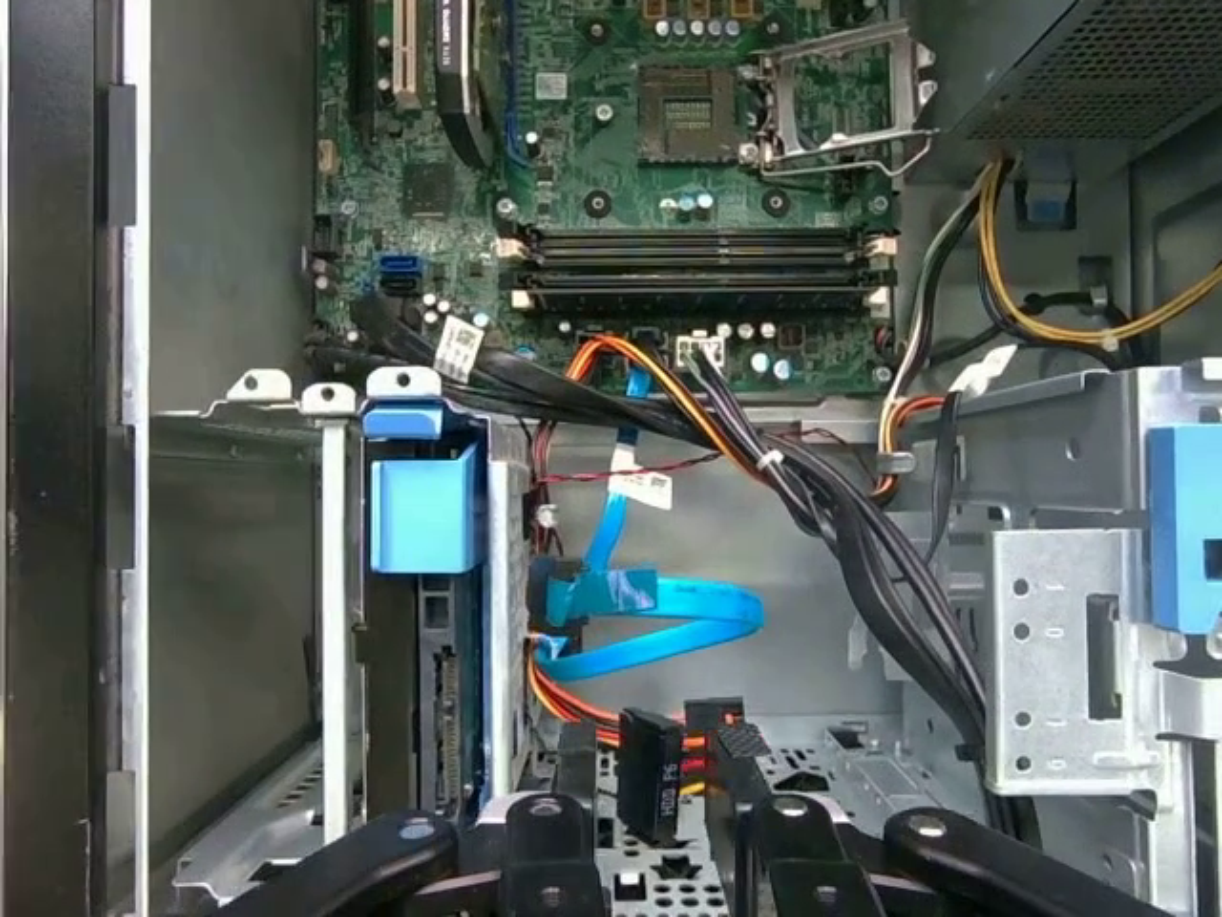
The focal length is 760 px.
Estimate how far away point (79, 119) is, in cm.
16.3
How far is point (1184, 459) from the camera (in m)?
0.164
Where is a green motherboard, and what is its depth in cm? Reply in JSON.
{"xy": [621, 104], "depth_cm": 32.4}
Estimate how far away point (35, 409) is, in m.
0.162
